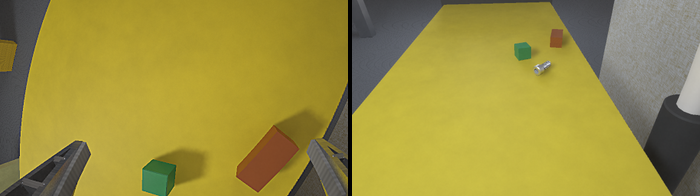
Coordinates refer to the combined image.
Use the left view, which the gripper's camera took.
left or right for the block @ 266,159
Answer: right
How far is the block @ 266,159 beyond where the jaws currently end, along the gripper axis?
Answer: 9.9 cm
